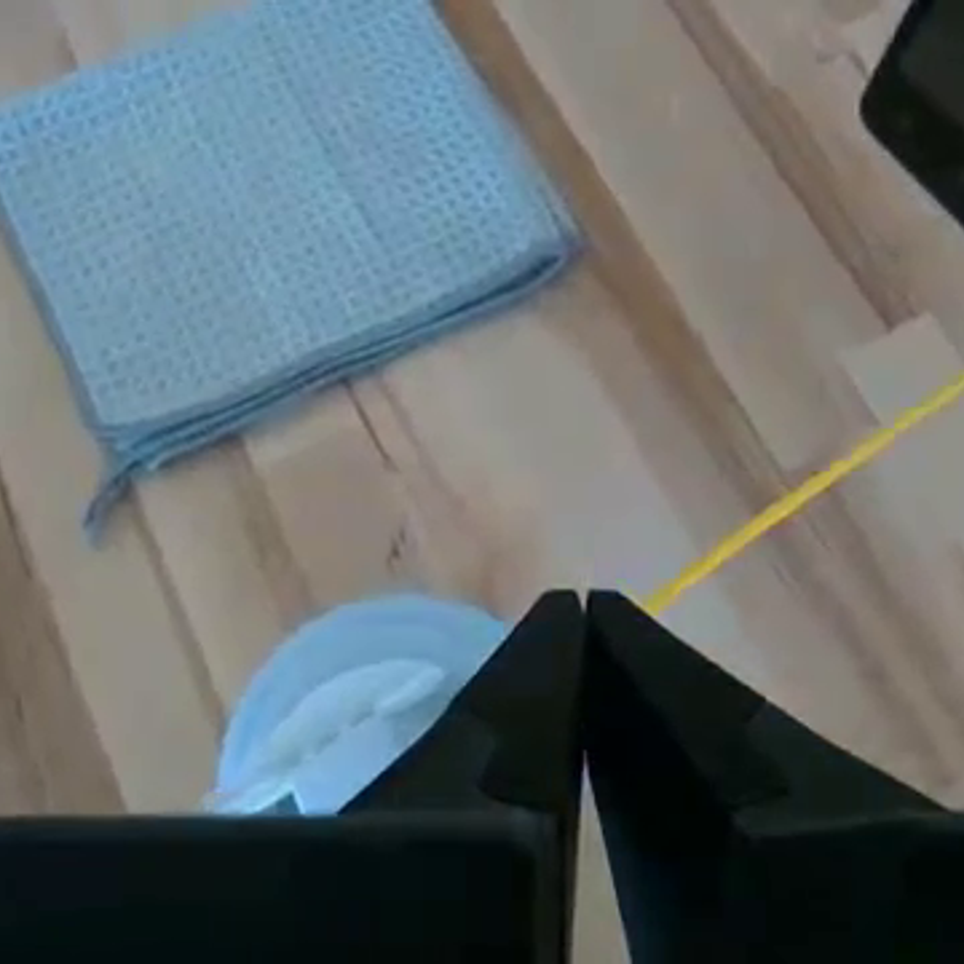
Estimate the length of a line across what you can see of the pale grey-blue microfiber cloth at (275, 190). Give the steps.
Actual span ~ 19.8 cm
Opposite edges: (46, 318), (477, 79)
Span in the image = sqrt((477 - 46)**2 + (318 - 79)**2) = 493 px
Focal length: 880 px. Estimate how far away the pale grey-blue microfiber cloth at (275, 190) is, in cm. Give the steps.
Depth = focal length * actual span / span in the image = 880 * 19.8 / 493 = 35.3 cm
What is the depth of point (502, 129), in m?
0.356
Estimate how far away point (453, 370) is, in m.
0.335
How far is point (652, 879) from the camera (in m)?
0.077
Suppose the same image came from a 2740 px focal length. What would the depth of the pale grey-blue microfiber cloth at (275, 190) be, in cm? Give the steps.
Depth = focal length * actual span / span in the image = 2740 * 19.8 / 493 = 110.0 cm
